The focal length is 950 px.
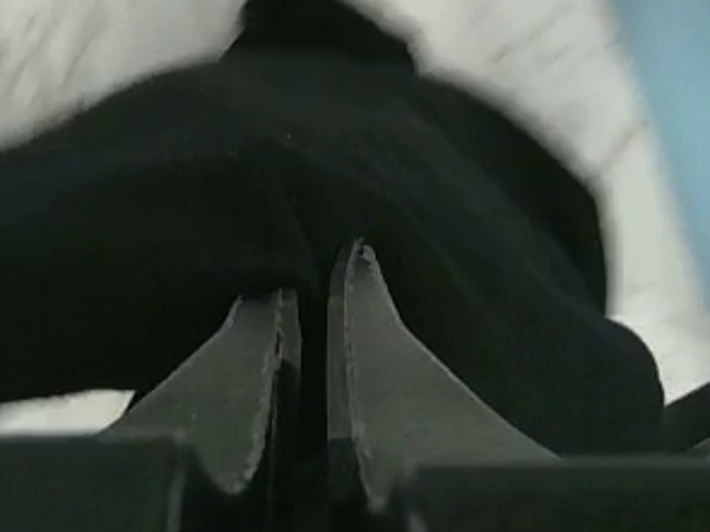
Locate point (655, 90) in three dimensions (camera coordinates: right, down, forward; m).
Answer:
(0.184, -0.108, 0.575)

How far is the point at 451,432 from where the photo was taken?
8.8 cm

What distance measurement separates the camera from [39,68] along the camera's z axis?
1.451 ft

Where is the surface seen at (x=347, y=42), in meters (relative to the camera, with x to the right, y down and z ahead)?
(-0.004, -0.115, 0.476)

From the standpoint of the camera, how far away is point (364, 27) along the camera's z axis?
0.482m

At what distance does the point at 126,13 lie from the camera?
1.502 ft

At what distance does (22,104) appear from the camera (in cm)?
44.0

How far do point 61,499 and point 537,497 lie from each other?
2.0cm

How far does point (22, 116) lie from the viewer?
44.0cm

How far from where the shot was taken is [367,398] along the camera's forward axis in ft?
0.302

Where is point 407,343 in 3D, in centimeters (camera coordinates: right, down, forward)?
(0.6, 0.9, 11.3)

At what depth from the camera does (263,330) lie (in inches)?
4.56

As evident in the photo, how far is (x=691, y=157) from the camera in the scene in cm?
58.4
